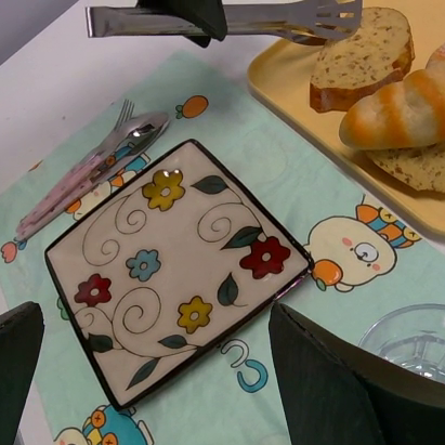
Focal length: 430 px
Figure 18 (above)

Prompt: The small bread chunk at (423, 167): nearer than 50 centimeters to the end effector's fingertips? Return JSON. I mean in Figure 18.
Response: {"result": true}

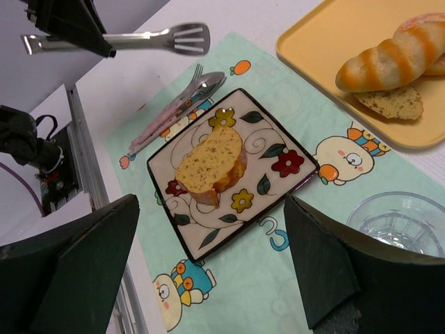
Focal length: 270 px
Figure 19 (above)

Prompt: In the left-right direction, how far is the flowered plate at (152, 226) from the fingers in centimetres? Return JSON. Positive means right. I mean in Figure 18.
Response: {"right_cm": -2}

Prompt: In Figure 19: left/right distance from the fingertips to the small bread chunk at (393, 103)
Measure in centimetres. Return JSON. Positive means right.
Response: {"right_cm": 21}

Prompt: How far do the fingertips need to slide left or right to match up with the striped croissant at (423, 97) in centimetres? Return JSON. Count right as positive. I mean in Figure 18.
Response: {"right_cm": 19}

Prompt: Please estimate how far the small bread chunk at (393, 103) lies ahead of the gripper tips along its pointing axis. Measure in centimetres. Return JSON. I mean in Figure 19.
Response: {"result_cm": 19}

